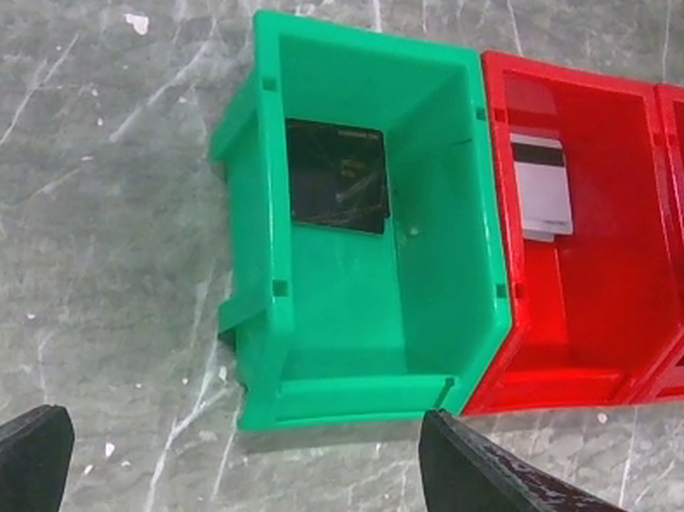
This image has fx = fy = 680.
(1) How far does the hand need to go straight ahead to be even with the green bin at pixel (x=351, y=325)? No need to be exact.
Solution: 0.17 meters.
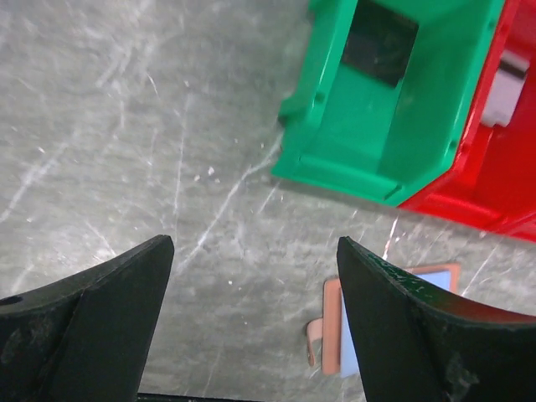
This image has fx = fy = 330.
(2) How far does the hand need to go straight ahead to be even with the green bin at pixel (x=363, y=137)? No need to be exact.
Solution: 0.16 meters.
